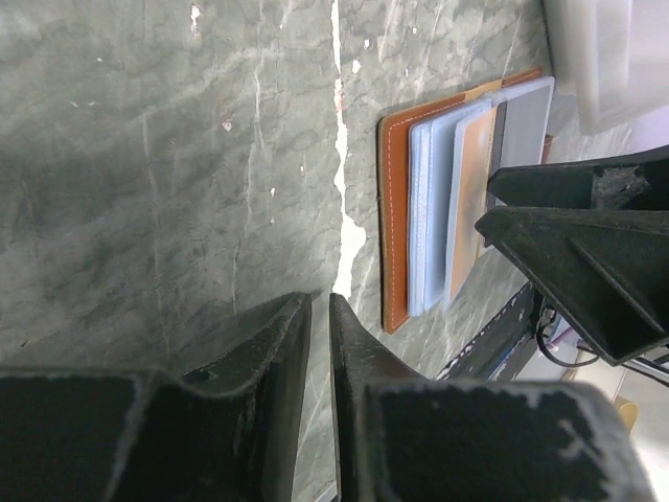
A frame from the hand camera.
Camera-to-spot at (58, 156) range?
about 0.083 m
Who is nearer to the camera, the spot at (518, 214) or the spot at (193, 332)?
the spot at (193, 332)
Quick one: depth of the spot at (589, 15)?
about 0.195 m
I'd like to know the distance between the spot at (58, 156) and the spot at (589, 15).
about 0.232 m
Camera distance of the spot at (443, 49)?
about 0.172 m
Is the spot at (209, 202) less than 0.18 m away from where the picture was taken? Reply YES or NO.
YES
